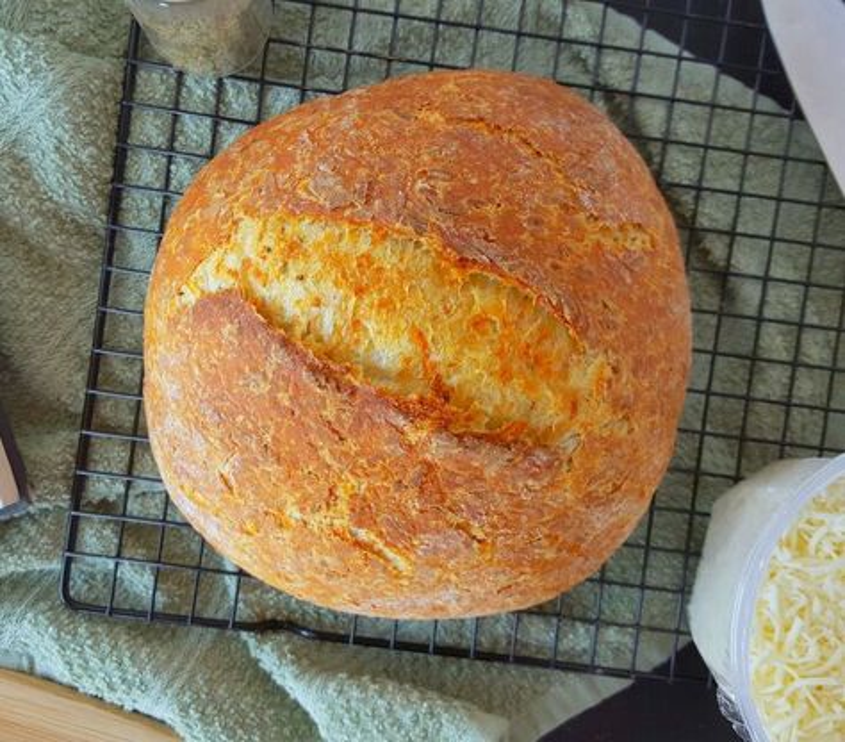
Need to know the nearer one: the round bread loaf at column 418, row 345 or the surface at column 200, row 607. The round bread loaf at column 418, row 345.
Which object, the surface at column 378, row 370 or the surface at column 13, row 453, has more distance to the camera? The surface at column 13, row 453.
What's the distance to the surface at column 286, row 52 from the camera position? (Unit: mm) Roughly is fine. Roughly 815 mm.
